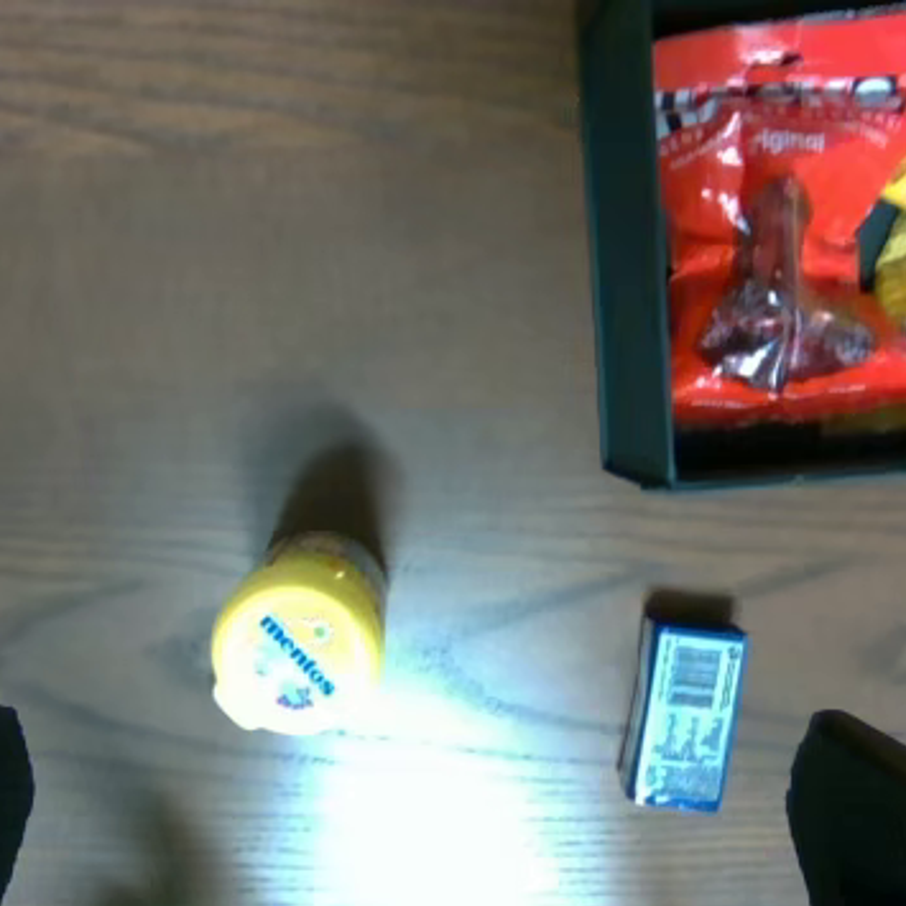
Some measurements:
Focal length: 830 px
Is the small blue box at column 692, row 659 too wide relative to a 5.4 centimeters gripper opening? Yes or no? no
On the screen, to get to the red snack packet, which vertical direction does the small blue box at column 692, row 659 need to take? up
